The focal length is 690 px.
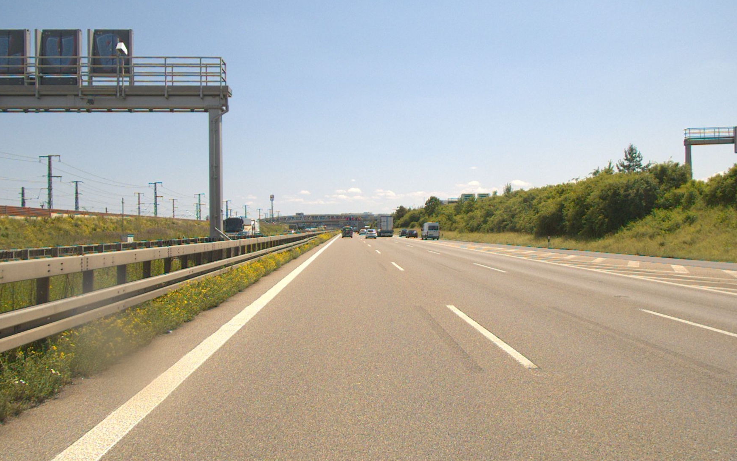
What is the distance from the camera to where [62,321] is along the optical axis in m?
6.99

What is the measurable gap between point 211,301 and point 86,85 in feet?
48.2

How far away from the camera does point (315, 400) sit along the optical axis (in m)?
6.20

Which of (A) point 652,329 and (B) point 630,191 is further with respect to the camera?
(B) point 630,191

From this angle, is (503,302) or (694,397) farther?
(503,302)

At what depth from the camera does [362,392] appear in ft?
20.7

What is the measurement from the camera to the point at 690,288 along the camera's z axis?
17.7m

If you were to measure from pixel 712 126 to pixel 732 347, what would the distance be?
7111 centimetres

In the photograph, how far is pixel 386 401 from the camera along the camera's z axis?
19.6 ft

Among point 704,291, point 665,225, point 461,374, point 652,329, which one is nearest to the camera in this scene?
point 461,374

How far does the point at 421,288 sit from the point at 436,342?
7892mm

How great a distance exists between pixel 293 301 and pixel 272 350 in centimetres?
547

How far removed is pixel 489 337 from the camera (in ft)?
31.3

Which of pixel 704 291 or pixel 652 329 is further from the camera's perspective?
pixel 704 291

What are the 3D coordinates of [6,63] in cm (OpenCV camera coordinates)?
(-1342, -588, 2528)

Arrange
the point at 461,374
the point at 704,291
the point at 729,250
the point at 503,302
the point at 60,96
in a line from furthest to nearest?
the point at 729,250
the point at 60,96
the point at 704,291
the point at 503,302
the point at 461,374

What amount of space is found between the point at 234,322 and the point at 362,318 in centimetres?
214

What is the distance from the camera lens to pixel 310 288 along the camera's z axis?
55.1ft

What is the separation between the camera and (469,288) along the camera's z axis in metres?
17.1

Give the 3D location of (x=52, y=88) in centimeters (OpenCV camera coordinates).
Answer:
(-1113, -478, 2407)

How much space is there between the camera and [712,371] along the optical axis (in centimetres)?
743

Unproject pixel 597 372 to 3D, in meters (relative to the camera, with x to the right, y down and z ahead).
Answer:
(2.42, 1.44, 7.28)

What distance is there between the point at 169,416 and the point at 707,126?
76622 millimetres
